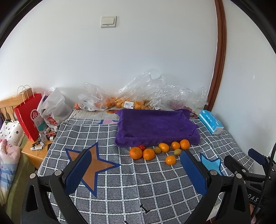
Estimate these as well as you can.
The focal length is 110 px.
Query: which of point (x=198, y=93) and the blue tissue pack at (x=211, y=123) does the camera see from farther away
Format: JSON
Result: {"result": "point (x=198, y=93)"}
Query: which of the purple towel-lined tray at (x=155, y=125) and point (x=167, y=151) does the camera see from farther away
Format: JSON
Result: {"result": "purple towel-lined tray at (x=155, y=125)"}
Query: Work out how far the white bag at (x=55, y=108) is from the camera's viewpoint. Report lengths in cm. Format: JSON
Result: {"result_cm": 48.4}
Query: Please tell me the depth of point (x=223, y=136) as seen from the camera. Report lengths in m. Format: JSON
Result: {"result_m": 0.449}
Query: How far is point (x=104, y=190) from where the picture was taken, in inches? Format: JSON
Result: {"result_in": 8.9}
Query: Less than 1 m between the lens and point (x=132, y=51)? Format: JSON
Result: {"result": true}
